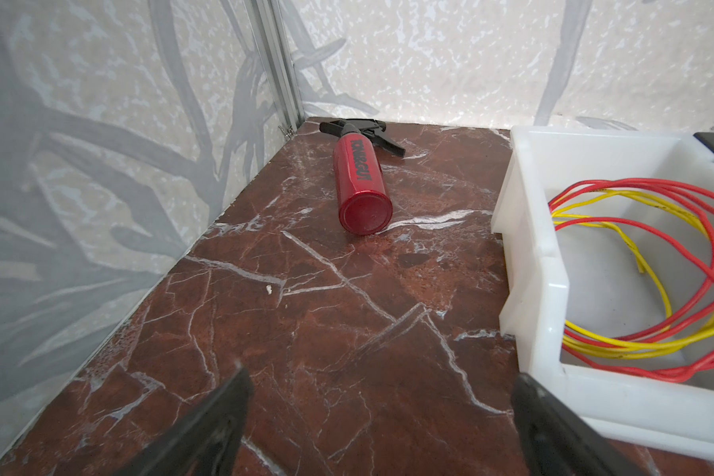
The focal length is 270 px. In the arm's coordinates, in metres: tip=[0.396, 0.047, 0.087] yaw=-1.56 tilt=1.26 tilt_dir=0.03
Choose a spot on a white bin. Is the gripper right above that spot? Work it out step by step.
White bin: at (607, 293)
Going straight down, the gripper lands at: (386, 442)
Gap right in the picture ≈ 0.164 m
Gap up in the picture ≈ 0.078 m
Picture right, in the arm's axes = (cos(yaw), sin(yaw)) = (cos(-1.56), sin(-1.56)) = (0.011, -1.000)
Picture up, in the arm's axes = (-sin(yaw), cos(yaw)) = (1.000, 0.011)
Move = gap right × picture right + gap up × picture up = 0.164 × (0.011, -1.000) + 0.078 × (1.000, 0.011) = (0.080, -0.163) m
Goal = tip + move = (0.396, 0.047) + (0.080, -0.163) = (0.476, -0.116) m
Distance to move = √(0.080² + (-0.163)²) = 0.182 m
Lined up (within 0.02 m)? 0.182 ≥ 0.02, so no
